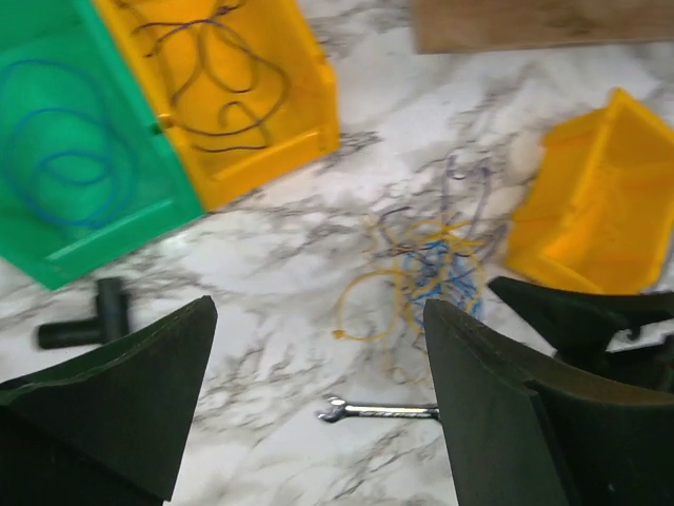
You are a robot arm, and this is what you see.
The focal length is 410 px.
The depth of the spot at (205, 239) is 13 in.
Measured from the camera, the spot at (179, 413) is 5 in away.
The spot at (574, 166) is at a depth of 15 in.
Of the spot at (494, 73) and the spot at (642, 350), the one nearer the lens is the spot at (642, 350).
